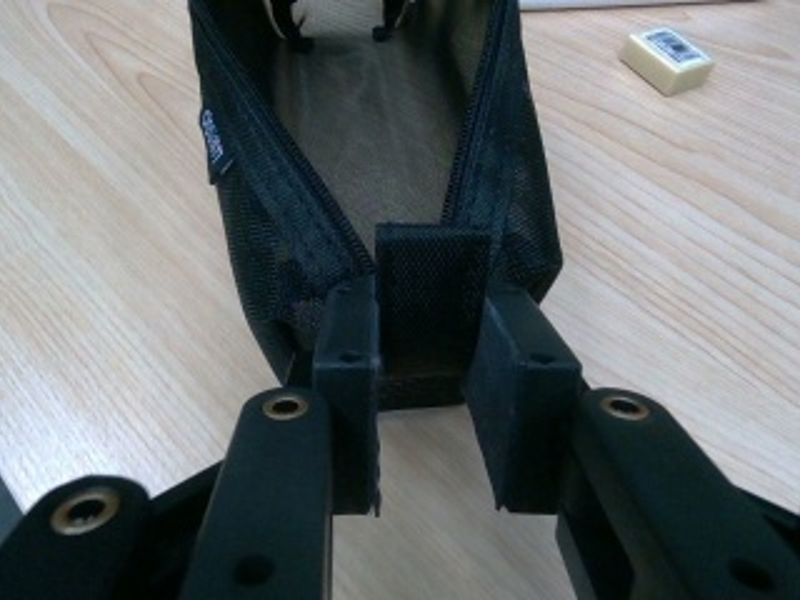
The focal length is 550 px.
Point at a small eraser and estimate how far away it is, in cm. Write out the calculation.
Position in the image: (663, 56)
Edge pixels: (633, 35), (697, 83)
Size in pixels = sqrt((697 - 633)**2 + (83 - 35)**2) = 80 px
Physical size ~ 3.5 cm
Distance = focal length * physical size / size in pixels = 550 * 3.5 / 80 = 24.1 cm
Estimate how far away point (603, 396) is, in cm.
7.4
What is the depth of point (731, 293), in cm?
17.9
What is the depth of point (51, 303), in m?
0.178
